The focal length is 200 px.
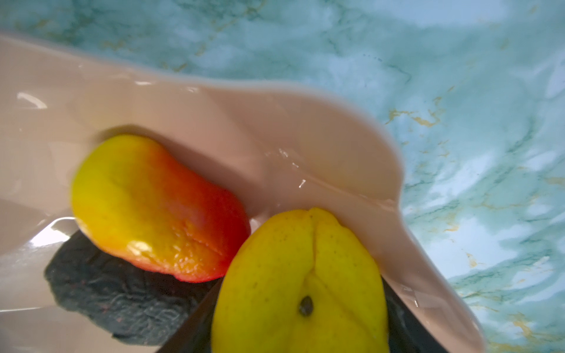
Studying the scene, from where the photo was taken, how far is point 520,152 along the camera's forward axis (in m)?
0.114

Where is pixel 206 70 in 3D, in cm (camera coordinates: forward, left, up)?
(9.7, 4.6, 4.7)

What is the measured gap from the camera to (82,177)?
0.066m

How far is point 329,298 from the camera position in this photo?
64mm

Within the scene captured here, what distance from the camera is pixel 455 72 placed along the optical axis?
0.318ft

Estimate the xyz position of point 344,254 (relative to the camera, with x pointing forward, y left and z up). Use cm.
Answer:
(7.2, -1.7, -2.8)

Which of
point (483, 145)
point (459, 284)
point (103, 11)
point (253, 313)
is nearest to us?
point (253, 313)

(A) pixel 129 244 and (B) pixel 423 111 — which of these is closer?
(A) pixel 129 244

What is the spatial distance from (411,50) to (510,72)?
5.2 cm

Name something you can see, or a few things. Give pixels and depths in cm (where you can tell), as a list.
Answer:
- pink bowl (275, 128)
- yellow fruit (299, 290): 6.4 cm

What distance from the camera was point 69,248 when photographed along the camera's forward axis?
0.088 meters

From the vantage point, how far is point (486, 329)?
0.624 feet

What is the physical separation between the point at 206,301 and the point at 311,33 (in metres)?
0.112

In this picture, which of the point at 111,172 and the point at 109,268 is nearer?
the point at 111,172

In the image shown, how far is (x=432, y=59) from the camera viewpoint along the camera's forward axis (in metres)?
0.095

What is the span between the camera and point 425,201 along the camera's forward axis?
0.420ft

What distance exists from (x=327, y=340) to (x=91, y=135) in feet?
0.414

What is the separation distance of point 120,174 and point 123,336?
9.1cm
